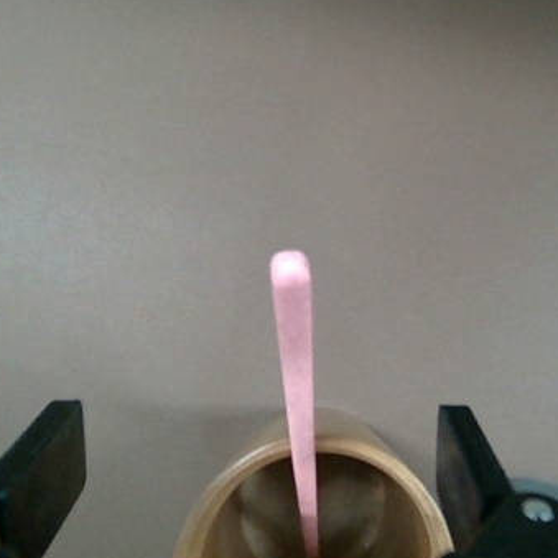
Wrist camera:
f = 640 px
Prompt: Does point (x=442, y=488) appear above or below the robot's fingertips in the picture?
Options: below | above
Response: below

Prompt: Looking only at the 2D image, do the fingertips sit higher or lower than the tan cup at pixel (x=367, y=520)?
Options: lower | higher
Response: higher

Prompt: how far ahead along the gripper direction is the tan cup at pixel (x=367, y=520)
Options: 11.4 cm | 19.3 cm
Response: 11.4 cm

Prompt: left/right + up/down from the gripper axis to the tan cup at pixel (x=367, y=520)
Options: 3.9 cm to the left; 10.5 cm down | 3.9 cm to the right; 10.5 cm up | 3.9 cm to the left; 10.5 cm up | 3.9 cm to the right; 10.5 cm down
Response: 3.9 cm to the right; 10.5 cm down

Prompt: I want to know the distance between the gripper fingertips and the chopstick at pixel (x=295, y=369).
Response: 1.8 cm

